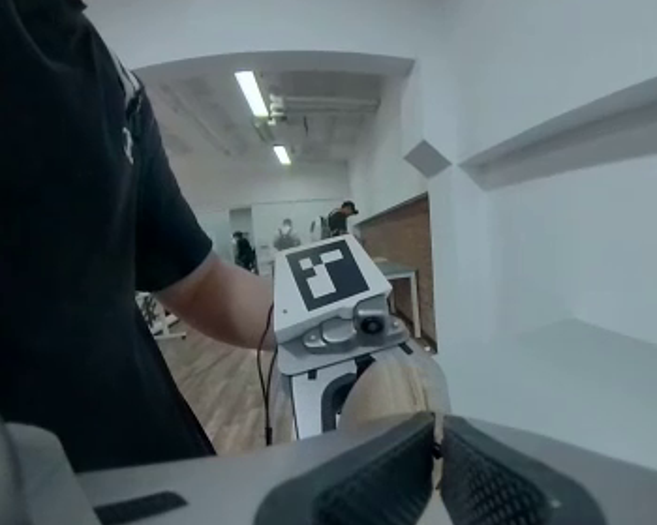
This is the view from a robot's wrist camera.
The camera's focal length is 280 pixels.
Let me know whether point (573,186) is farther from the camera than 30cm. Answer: yes
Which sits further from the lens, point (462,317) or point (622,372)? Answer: point (462,317)
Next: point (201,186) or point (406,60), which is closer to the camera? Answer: point (406,60)
